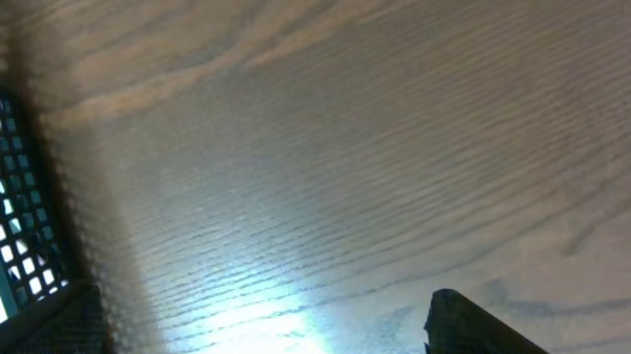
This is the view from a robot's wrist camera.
Where along the depth axis is point 475,64, counting from the camera? A rough figure will do.

approximately 287 millimeters

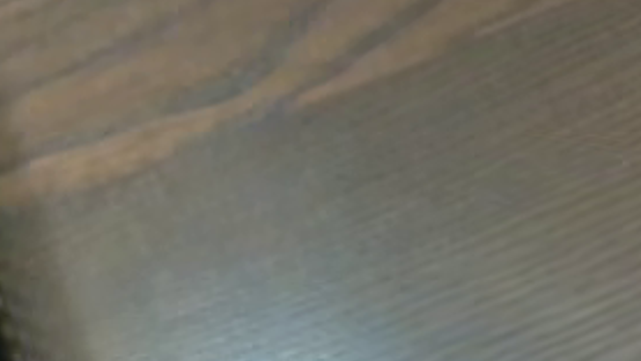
Where along the depth axis is point 218,75, counting from the camera? A rough figure will do.

approximately 301 millimeters

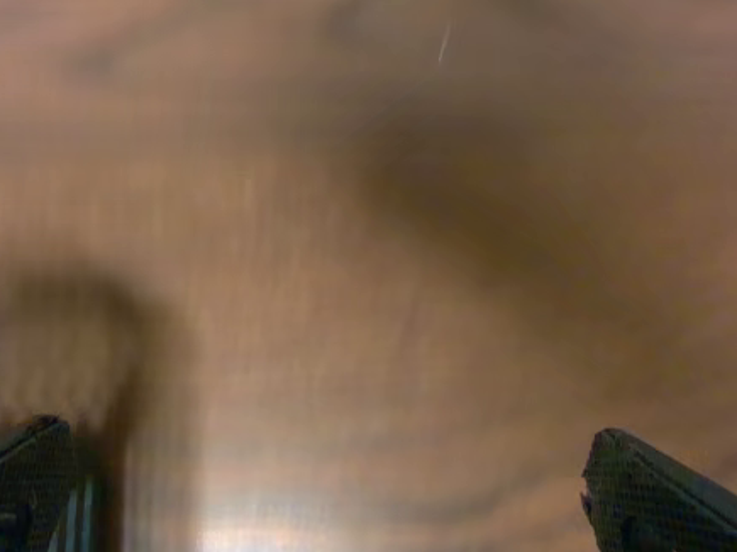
Where along the depth axis is point 731,275, counting from the camera? A rough figure will do.

approximately 259 millimeters

